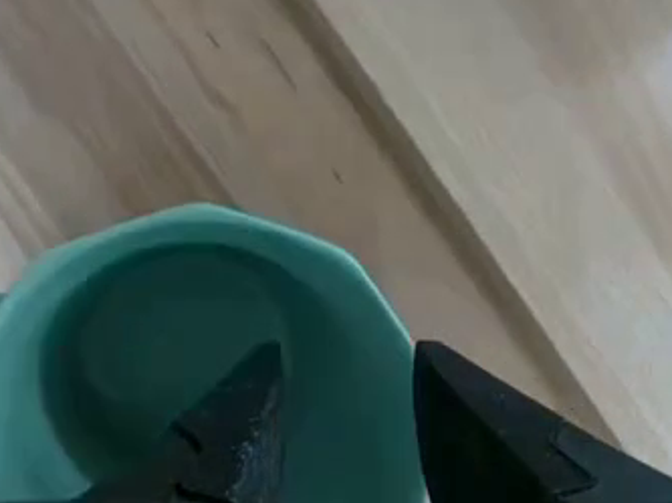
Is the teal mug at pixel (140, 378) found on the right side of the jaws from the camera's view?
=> No.
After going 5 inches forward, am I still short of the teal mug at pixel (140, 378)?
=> No.
